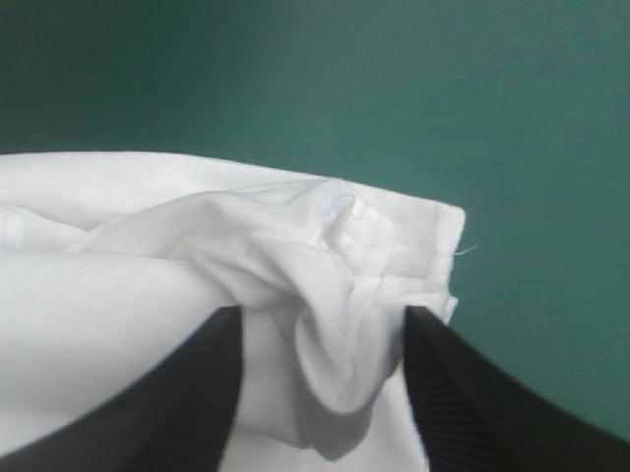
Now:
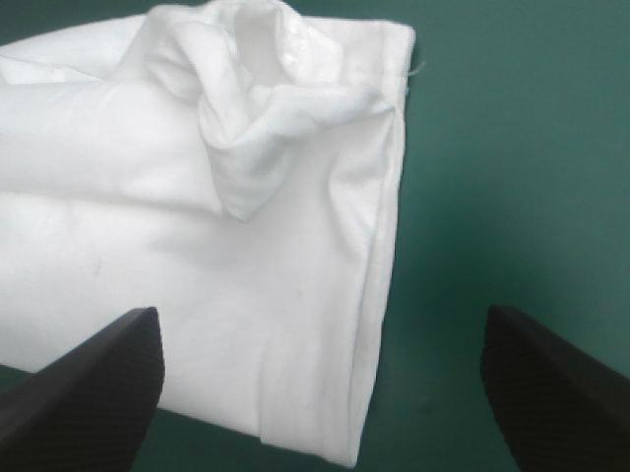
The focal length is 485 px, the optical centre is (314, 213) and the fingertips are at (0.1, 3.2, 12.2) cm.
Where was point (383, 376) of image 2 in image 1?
out of view
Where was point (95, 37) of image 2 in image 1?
[68, 173]
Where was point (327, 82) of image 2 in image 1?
[381, 261]
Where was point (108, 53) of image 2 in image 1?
[89, 196]
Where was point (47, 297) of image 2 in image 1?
out of view
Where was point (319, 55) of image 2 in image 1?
[375, 236]
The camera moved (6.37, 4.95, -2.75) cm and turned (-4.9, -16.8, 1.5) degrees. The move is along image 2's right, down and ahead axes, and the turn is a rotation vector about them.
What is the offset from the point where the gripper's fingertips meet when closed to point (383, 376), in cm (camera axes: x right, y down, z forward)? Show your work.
Match in image 1: out of view, so can't triangulate
Depth ~ 18.7 cm
Right of the camera = (x - centre x) * depth / focal length = (383 - 314) * 18.7 / 485 = 2.7 cm
Down from the camera = (y - centre y) * depth / focal length = (376 - 213) * 18.7 / 485 = 6.3 cm
Offset = (right, down, depth) - fingertips = (2.7, 6.3, 18.7) - (0.1, 3.2, 12.2) = (2.6, 3.1, 6.5) cm
Is that point where the fingertips would close? no
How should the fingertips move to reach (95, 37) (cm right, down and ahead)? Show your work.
Match in image 1: (68, 173)
Lens distortion: small
With the camera's turn undone = (68, 173) rotated by (4.9, 16.8, -1.5) degrees = (225, 141)
Shift in x = 225 - 95 = 130 px
Pixels from centre = 225 - 314 = -89 px
Depth = (focal length * move right - pixels from centre * move ahead) / shift = (485 * 6.37 - (-89) * (-2.75)) / 130 = (3089.45 - 244.75) / 130 = 2844.7 / 130 = 21.9 cm
Right of the camera ~ -9.7 cm
Down from the camera ~ -7.8 cm
Offset = (right, down, depth) - fingertips = (-9.7, -7.8, 21.9) - (0.1, 3.2, 12.2) = (-9.8, -11.0, 9.7) cm
Is that point where the fingertips would close? no
